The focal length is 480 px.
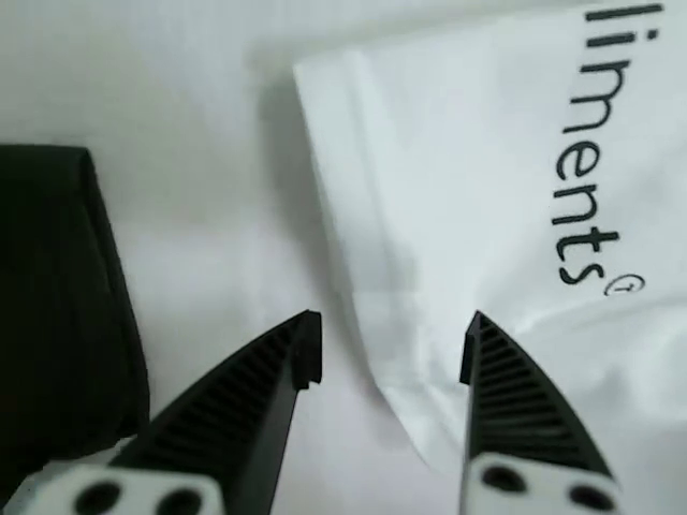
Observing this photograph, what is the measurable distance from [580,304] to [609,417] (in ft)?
0.194

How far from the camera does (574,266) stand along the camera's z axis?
0.174m

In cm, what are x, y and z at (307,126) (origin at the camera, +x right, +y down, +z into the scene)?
(-1.0, -3.8, 14.0)

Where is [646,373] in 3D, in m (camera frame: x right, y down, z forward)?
(0.120, 0.046, 0.192)

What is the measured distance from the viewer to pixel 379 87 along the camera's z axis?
0.136 meters

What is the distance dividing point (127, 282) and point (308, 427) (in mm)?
90

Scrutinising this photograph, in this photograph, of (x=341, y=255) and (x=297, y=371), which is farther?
(x=341, y=255)

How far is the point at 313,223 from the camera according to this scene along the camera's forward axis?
155 mm

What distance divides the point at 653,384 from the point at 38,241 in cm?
22.7

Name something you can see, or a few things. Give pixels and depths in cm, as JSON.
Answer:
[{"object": "black shirt", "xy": [54, 302], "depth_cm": 15.3}]

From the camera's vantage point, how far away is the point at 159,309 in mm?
167

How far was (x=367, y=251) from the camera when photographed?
0.527 feet

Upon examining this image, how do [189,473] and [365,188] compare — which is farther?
[365,188]

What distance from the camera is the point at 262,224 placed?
0.154 meters

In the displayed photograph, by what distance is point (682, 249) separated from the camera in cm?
17.2

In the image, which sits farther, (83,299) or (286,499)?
(286,499)

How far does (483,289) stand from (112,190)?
128mm

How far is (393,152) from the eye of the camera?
0.478 feet
